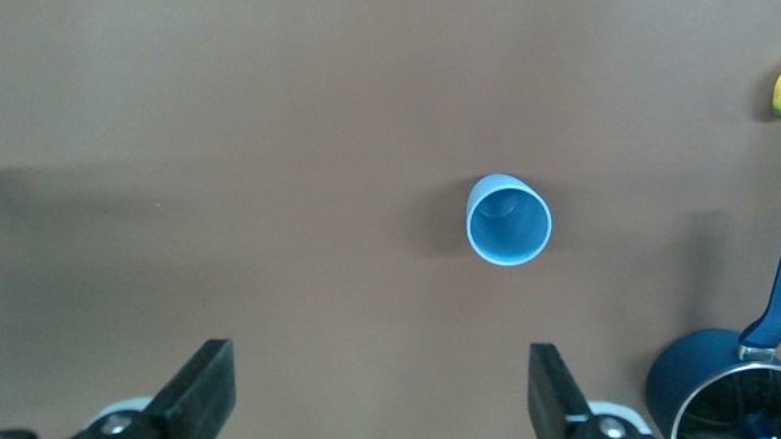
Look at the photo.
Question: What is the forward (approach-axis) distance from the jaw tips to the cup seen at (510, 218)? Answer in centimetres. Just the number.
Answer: 39.2

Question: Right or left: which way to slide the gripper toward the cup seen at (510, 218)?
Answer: right

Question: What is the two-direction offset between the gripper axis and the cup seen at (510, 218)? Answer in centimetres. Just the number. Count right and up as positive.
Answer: [11.5, -3.8]

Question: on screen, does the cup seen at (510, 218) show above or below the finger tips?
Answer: above

